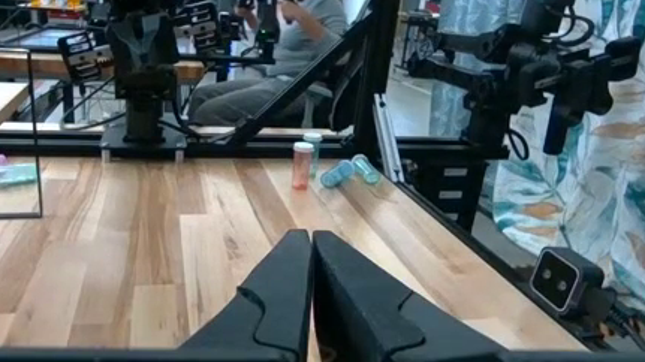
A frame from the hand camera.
1. What's the distance to the surface at column 156, row 252 from the camera position in metres?
0.479
2. Compare the surface at column 12, row 133 with the surface at column 121, row 24: which one is closer to the camera?
surface at column 121, row 24
3. does the camera sit more than 1.2 m from the surface at column 166, row 12
no
